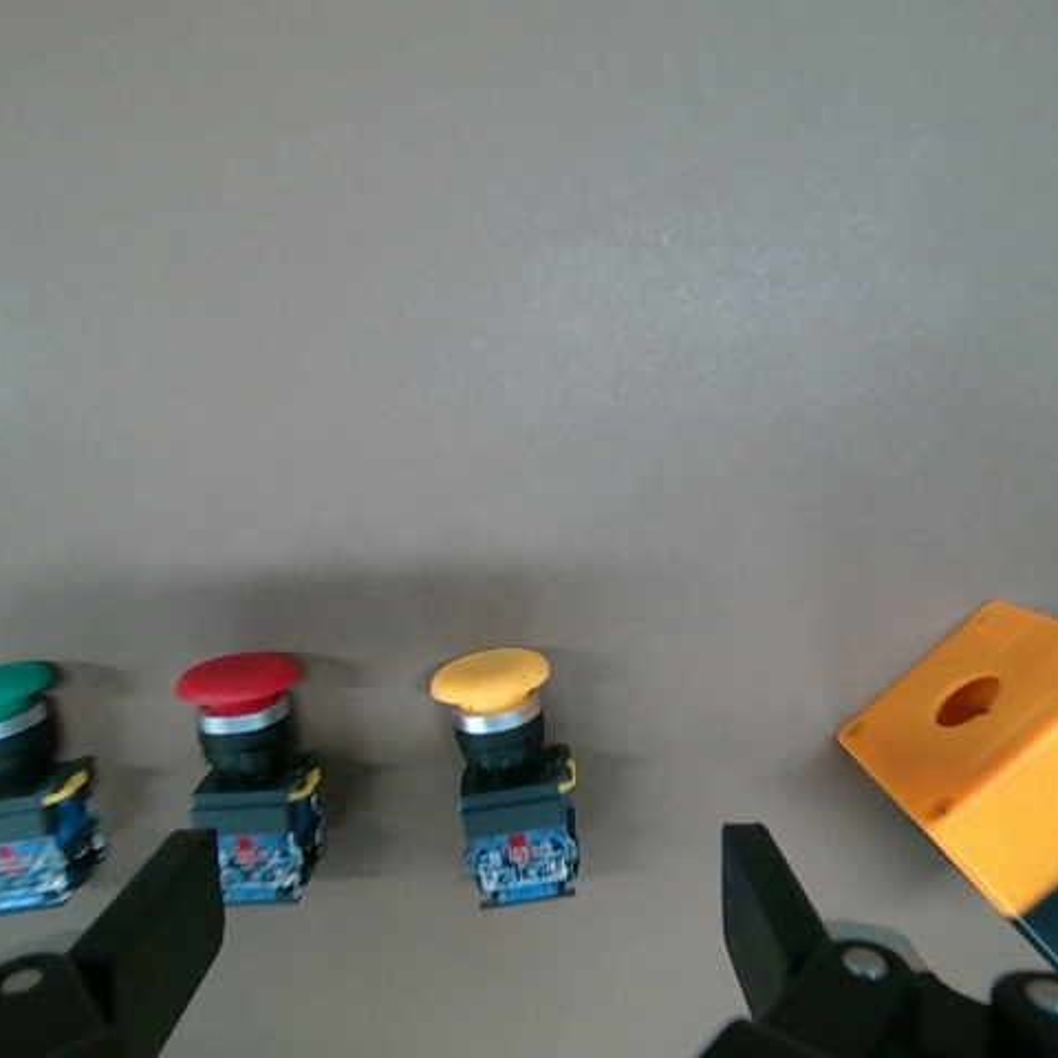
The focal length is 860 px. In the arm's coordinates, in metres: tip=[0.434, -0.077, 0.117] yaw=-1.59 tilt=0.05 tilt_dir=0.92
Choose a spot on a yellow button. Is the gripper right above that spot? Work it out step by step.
Yellow button: at (505, 761)
Spot straight below the gripper: (502, 698)
Error right in the picture ≈ 0.000 m
Error up in the picture ≈ -0.022 m
Picture right, in the arm's axes = (cos(yaw), sin(yaw)) = (cos(-1.59), sin(-1.59)) = (-0.019, -1.000)
Picture up, in the arm's axes = (-sin(yaw), cos(yaw)) = (1.000, -0.019)
Move = error right · picture right + error up · picture up = 0.000 · (-0.019, -1.000) + (-0.022) · (1.000, -0.019) = (-0.022, 0.000) m
New position = tip + move = (0.434, -0.077) + (-0.022, 0.000) = (0.412, -0.077) m
Length of the move = √((-0.022)² + 0.000²) = 0.022 m
Lined up (within 0.02 m)? 0.022 ≥ 0.02, so no
